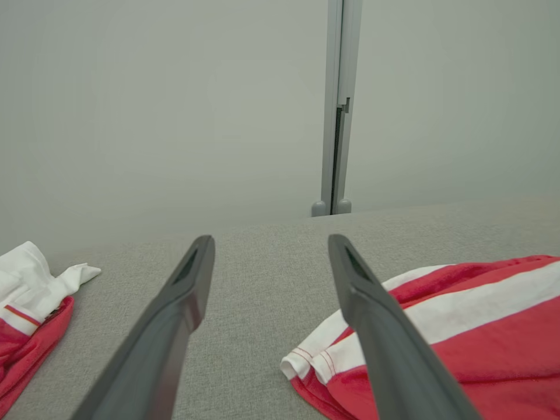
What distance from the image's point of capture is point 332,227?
428 mm

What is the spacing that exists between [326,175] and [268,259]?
46.8cm

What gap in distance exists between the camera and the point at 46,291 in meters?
0.282

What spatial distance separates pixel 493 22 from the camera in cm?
64.7

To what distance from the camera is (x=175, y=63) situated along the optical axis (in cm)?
60.5

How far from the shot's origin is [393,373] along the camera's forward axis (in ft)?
0.193

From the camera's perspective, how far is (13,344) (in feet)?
0.741

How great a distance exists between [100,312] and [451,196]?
902 mm

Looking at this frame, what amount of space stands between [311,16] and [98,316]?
2.140 ft

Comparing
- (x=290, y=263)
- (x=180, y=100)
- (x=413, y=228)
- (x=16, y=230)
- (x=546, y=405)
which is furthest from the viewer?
(x=16, y=230)

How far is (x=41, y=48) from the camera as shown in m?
0.553

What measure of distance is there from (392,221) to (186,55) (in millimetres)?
526

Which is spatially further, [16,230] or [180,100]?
[16,230]

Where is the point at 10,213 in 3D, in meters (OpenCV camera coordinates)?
(-0.674, 0.009, 0.690)

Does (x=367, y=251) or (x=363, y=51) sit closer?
(x=367, y=251)

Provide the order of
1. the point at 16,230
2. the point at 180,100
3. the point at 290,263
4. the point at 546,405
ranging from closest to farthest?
1. the point at 546,405
2. the point at 290,263
3. the point at 180,100
4. the point at 16,230

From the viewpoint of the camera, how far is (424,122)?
73.4 centimetres

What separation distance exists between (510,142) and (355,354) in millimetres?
879

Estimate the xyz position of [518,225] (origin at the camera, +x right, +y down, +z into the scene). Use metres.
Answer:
(0.346, 0.022, 0.406)

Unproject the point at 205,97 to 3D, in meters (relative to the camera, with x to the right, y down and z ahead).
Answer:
(-0.164, -0.249, 0.643)

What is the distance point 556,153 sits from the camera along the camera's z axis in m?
0.826

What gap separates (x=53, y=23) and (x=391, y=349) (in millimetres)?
770
